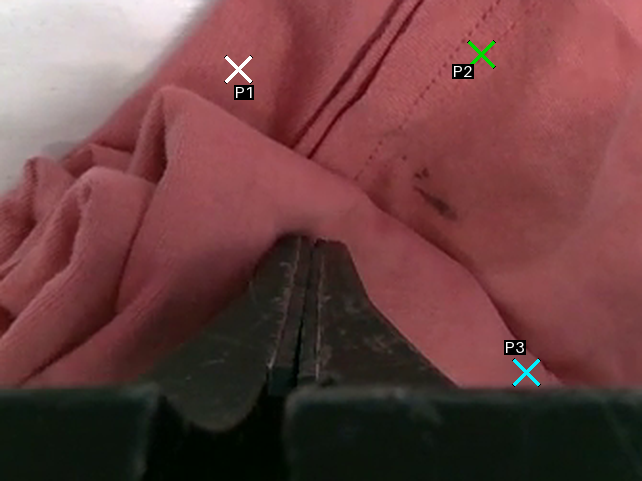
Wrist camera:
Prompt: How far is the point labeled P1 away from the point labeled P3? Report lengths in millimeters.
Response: 106 mm.

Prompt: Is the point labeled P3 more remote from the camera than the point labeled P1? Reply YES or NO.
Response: YES.

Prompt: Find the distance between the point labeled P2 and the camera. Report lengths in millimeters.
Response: 147 mm.

